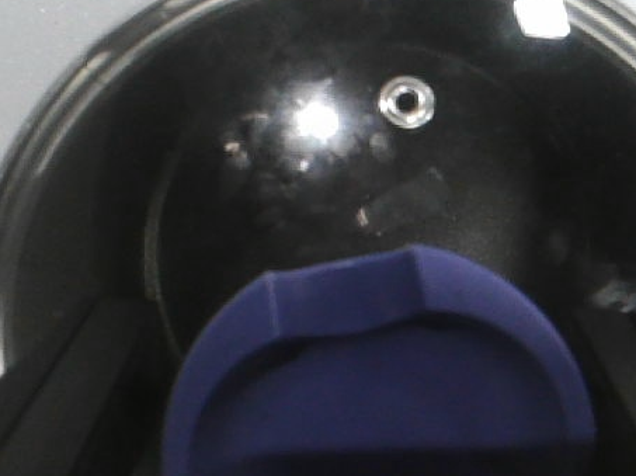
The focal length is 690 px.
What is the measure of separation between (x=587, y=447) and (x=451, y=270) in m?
0.029

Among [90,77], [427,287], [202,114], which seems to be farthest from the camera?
[202,114]

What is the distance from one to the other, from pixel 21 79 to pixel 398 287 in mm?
186

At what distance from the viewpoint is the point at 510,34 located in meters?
0.140

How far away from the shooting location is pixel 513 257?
22.4cm

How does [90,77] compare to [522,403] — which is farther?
[90,77]

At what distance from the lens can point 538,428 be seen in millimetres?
94

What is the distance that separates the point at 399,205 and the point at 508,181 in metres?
0.037

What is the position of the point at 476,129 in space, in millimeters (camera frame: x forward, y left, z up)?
(216, -51, 34)

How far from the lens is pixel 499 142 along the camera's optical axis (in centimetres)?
21.6

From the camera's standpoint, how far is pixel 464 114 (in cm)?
21.4

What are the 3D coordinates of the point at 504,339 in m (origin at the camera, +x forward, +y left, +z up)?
(0.093, -0.025, -0.014)

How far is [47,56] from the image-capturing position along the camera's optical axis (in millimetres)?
230

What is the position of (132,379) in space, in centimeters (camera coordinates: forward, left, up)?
(9.4, 2.4, -1.9)

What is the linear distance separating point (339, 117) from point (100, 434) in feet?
0.487

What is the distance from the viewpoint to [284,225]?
0.738 feet

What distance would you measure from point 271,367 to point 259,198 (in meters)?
0.132

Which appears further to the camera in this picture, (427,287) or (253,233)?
(253,233)

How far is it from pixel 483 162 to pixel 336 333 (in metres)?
0.140

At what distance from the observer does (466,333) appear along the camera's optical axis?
9.3 centimetres

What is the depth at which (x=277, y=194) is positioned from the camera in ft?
0.731

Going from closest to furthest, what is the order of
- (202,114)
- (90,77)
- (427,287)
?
(427,287) < (90,77) < (202,114)

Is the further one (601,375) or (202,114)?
(202,114)
